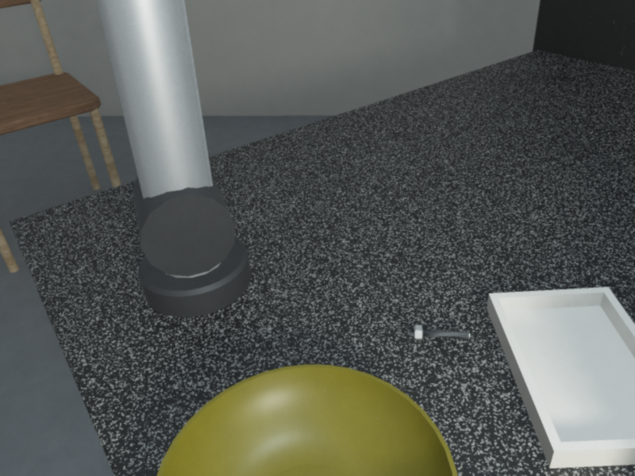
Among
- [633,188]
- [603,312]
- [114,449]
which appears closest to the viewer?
[114,449]

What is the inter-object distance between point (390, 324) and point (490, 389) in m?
0.111

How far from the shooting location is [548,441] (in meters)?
0.395

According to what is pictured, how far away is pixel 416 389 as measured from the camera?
18.19 inches

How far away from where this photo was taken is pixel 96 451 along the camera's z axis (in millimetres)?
1164

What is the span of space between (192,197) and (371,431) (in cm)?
25.1

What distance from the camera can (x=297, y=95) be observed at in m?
2.635

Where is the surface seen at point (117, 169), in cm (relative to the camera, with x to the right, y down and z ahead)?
(-84.3, -29.0, 231.7)

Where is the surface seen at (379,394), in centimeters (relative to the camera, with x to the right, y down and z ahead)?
(4.7, 11.8, 41.2)

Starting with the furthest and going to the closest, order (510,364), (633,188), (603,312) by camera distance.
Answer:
(633,188)
(603,312)
(510,364)

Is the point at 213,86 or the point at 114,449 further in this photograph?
the point at 213,86

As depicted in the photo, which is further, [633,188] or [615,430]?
[633,188]

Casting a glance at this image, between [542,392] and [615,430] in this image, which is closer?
[615,430]

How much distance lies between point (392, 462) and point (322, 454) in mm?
53

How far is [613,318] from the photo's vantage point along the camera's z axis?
502mm

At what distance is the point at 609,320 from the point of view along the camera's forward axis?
0.511 metres

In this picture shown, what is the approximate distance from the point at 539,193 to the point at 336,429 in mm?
450

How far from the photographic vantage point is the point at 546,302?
1.723 feet

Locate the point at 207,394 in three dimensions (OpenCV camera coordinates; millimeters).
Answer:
(-95, 135, 473)

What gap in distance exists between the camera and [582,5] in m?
1.115

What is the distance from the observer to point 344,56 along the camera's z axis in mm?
2495

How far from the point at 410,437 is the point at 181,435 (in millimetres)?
162

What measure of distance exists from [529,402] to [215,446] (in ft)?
0.799
